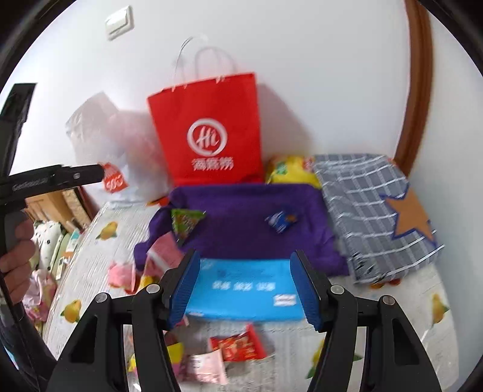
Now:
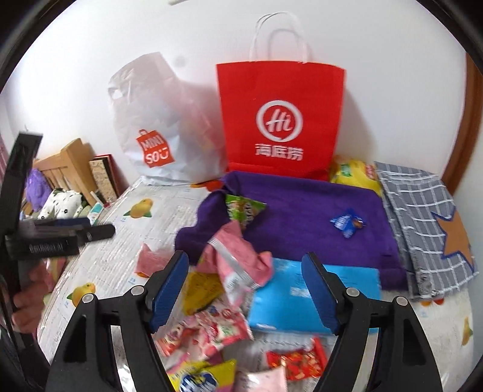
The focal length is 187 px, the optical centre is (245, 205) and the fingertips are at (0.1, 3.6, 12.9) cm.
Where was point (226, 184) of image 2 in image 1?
[172, 200]
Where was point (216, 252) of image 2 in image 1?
[152, 260]
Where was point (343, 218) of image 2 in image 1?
[277, 215]
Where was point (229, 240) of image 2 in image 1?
[160, 249]
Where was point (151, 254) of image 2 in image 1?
[119, 267]
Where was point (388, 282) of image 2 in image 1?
[324, 270]
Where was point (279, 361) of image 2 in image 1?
[218, 344]
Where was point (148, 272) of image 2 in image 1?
[118, 283]
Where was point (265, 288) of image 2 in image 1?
[202, 285]
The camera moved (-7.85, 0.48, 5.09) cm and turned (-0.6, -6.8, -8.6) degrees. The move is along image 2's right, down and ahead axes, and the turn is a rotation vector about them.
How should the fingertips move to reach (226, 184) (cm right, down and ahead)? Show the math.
Match in image 1: (172, 200)
Lens distortion: too large to triangulate
Estimated depth ≈ 37.6 cm
Right of the camera = (x − centre x) × depth / focal length = (226 − 245) × 37.6 / 187 = -3.8 cm
Down from the camera = (y − centre y) × depth / focal length = (184 − 205) × 37.6 / 187 = -4.2 cm
Offset = (right, down, depth) − fingertips = (-3.8, -4.2, 37.6) − (0.1, 3.6, 12.9) = (-3.9, -7.8, 24.7) cm
If I closed now, would that point be between the fingertips? no
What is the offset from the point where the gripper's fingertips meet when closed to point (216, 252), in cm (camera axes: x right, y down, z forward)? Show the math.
Match in image 1: (152, 260)
Lens distortion: too large to triangulate
Estimated depth ≈ 19.1 cm
Right of the camera ≈ -3.0 cm
Down from the camera ≈ 5.0 cm
Offset = (right, down, depth) − fingertips = (-3.0, 5.0, 19.1) − (0.1, 3.6, 12.9) = (-3.1, 1.4, 6.2) cm
If I closed now, would that point be between the fingertips? no
